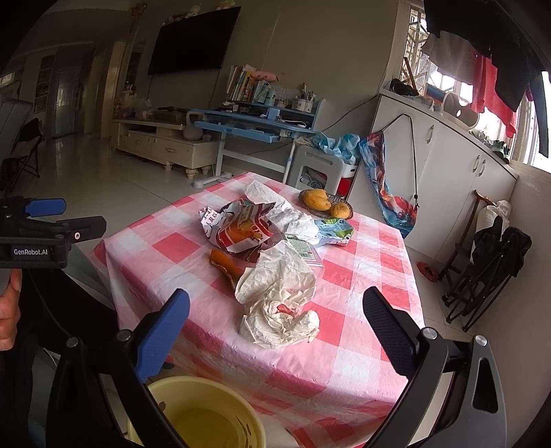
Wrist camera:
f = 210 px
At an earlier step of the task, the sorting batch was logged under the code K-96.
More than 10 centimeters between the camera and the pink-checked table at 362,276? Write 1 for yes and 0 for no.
1
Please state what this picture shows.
The picture shows a robot's view of a cloth-covered table holding crumpled wrappers and round yellow-orange items, with a household room behind it.
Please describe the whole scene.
A table with a checked cloth stands in a tiled room and holds crumpled packaging along with some yellow-orange items. Dark gripper parts are visible in the foreground, near a yellow container on the floor. Behind the table are a blue desk with books, a wall-mounted screen, white cupboards and clothes hanging near a window.
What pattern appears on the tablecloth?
The tablecloth has a pink and white checked pattern.
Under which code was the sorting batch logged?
The sorting batch was logged under the code K-96.
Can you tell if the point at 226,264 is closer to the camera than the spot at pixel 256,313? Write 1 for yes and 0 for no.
0
